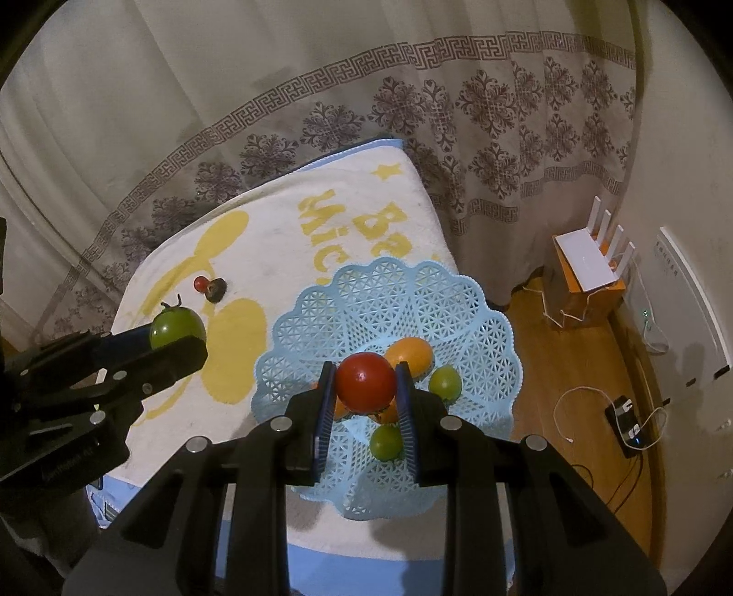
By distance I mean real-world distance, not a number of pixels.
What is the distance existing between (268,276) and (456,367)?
0.283 meters

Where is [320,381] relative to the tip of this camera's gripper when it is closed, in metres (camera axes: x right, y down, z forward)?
(-0.018, -0.005, -0.024)

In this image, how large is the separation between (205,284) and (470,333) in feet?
1.373

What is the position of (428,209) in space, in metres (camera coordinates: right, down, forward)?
(0.086, -0.119, 0.355)

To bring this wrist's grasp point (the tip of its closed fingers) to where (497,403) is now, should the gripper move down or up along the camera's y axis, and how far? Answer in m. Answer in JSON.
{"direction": "down", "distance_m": 0.038}

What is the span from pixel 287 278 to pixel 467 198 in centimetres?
45.9

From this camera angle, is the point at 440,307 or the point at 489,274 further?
the point at 489,274

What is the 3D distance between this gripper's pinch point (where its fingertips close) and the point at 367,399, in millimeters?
21

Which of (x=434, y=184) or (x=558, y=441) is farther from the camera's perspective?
(x=558, y=441)

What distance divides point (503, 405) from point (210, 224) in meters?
0.646

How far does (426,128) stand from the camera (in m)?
0.514

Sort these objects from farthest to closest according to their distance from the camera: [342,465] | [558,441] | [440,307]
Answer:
[558,441]
[440,307]
[342,465]

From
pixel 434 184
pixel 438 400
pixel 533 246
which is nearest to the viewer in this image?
pixel 438 400

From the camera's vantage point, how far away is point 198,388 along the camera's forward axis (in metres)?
0.331

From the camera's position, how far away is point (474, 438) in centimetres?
7.0

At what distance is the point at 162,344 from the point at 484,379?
0.719ft

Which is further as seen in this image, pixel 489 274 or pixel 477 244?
pixel 489 274

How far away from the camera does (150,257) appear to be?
2.002 feet

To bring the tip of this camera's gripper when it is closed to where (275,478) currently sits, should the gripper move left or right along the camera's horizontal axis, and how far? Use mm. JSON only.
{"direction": "left", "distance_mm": 23}

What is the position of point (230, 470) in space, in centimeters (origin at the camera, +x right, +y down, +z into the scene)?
(-3.7, 4.7, 6.1)

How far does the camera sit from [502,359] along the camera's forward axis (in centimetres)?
18.7

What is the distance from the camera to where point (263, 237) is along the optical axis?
1.455 feet

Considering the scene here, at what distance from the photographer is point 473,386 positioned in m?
0.208

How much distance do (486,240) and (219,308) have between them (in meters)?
0.657

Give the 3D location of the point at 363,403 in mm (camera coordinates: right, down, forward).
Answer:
(0, 42, 109)

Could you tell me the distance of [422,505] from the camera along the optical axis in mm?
143

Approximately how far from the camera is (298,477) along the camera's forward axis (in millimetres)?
65
